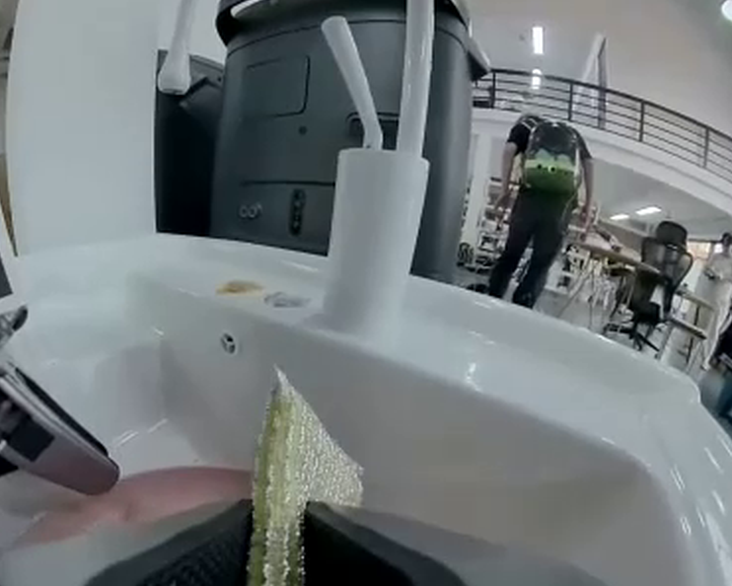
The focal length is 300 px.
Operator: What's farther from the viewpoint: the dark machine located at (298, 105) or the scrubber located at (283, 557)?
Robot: the dark machine
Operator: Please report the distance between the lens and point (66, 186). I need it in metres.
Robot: around 0.317 m
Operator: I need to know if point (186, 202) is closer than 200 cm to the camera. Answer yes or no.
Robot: yes
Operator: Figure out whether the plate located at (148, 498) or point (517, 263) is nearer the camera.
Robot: the plate located at (148, 498)
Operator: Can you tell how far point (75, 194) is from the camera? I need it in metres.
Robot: around 0.333 m
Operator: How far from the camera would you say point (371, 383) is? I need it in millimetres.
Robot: around 176 mm
